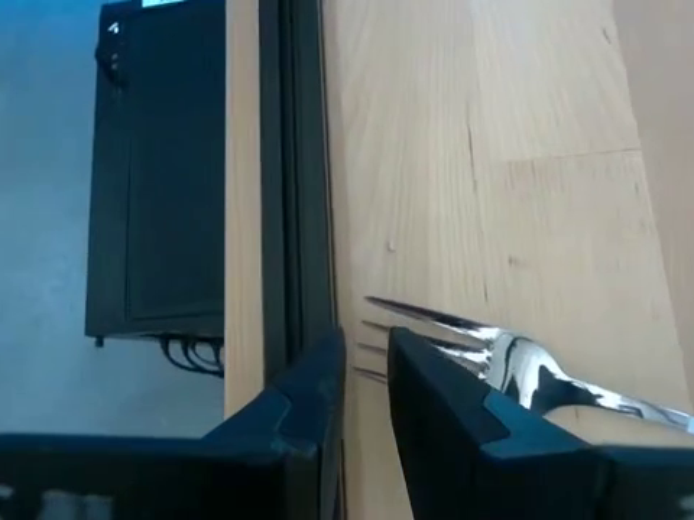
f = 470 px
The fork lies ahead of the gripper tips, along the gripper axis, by 0.026 metres.
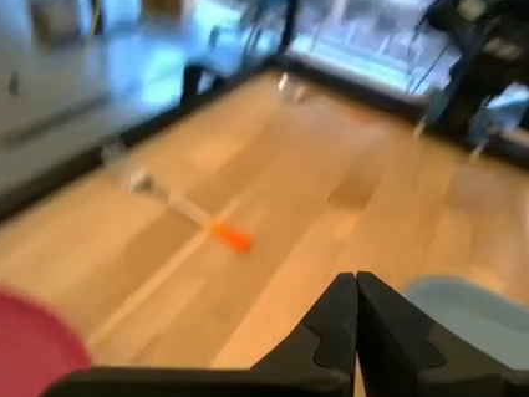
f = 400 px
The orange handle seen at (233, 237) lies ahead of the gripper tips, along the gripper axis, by 0.306 metres.
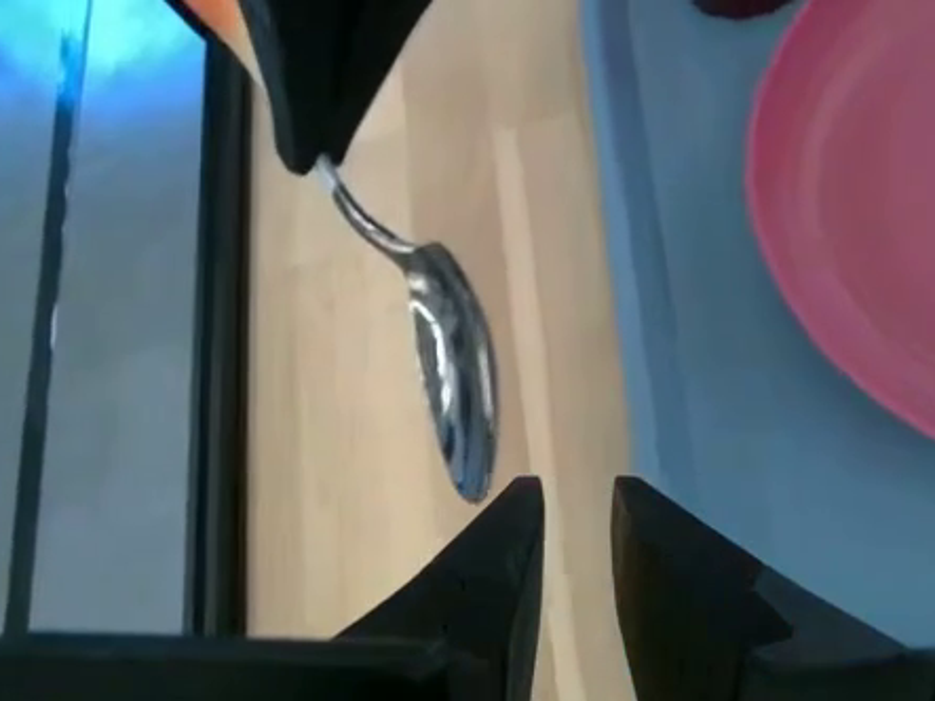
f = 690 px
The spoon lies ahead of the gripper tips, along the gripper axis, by 0.048 metres.
